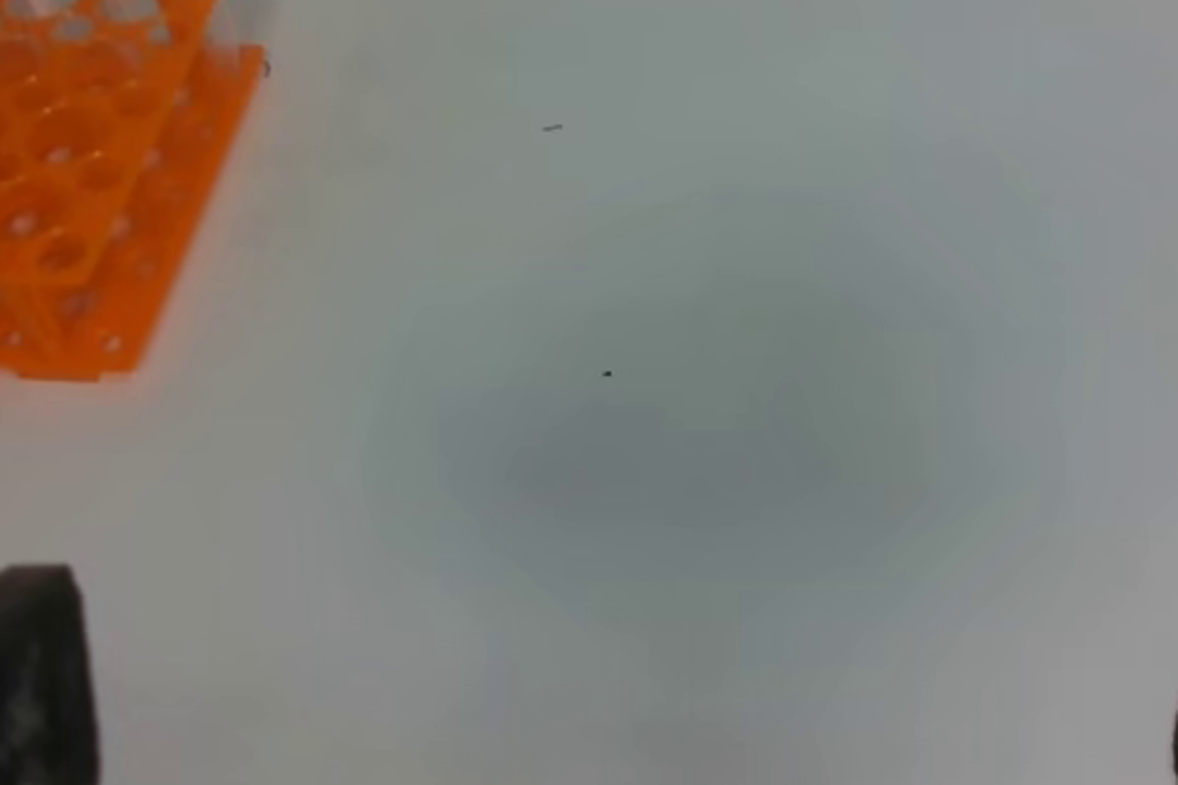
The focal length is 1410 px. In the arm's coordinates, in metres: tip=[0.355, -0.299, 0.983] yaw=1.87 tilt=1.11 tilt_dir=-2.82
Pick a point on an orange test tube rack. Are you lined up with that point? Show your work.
Orange test tube rack: at (31, 163)
Where the gripper would land, going straight down: below the image
Error right in the image ≈ -0.199 m
Error up in the image ≈ 0.299 m
Image right, in the arm's axes = (cos(yaw), sin(yaw)) = (cos(1.87), sin(1.87)) = (-0.295, 0.956)
Image up, in the arm's axes = (-sin(yaw), cos(yaw)) = (-0.956, -0.295)
Move = error right * image right + error up * image up = -0.199 * (-0.295, 0.956) + 0.299 * (-0.956, -0.295) = (-0.227, -0.278) m
New position = tip + move = (0.355, -0.299) + (-0.227, -0.278) = (0.128, -0.577) m
Length of the move = sqrt((-0.227)^2 + (-0.278)^2) = 0.359 m
Lined up (within 0.02 m)? 0.359 >= 0.02, so no
